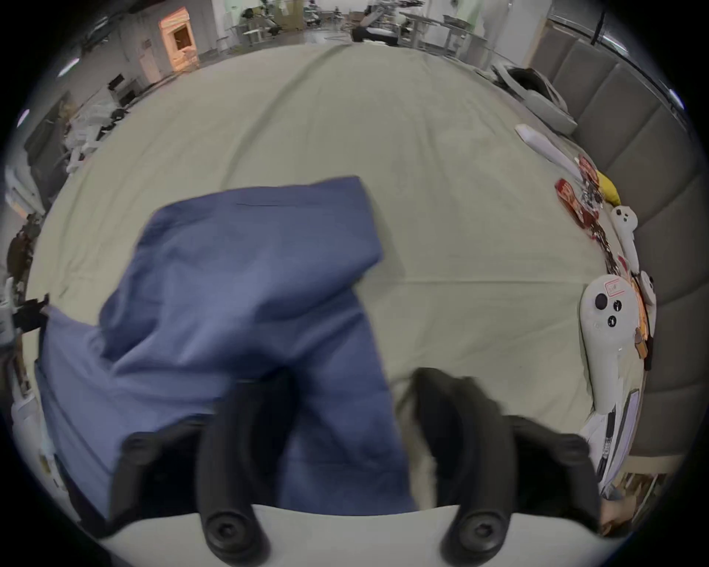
**pixel <375, 188> vs pixel <227, 255>, which is further away
A: pixel <375, 188>
B: pixel <227, 255>**
A

**Along the viewing direction, how far away is pixel <500, 397>?
A: 5.7 cm
B: 3.4 cm
C: 15.3 cm
D: 9.3 cm**
D

**checking depth order, pixel <278, 110> or pixel <211, 295> nearer the camera?
A: pixel <278, 110>
B: pixel <211, 295>**
B

